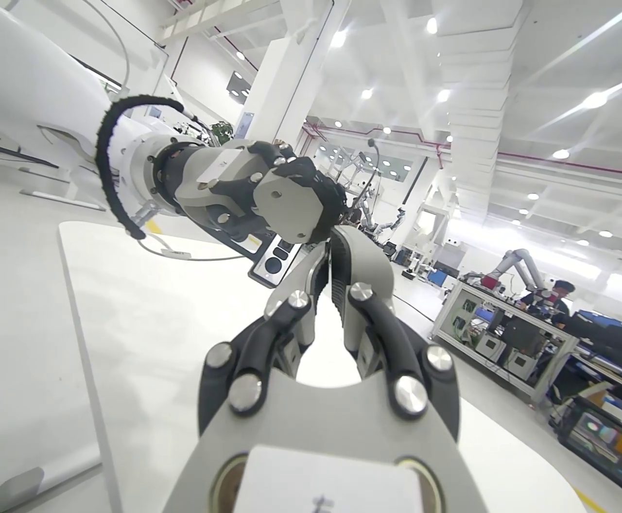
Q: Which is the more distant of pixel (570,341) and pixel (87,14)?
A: Pixel (87,14) is further away.
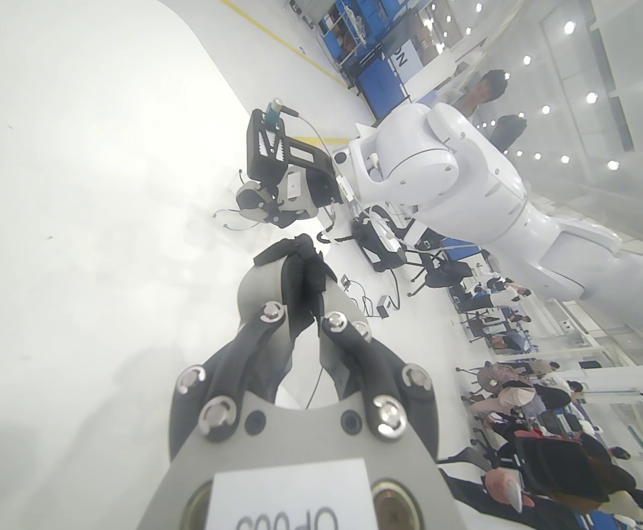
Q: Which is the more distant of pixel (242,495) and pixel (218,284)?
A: Pixel (218,284) is further away.
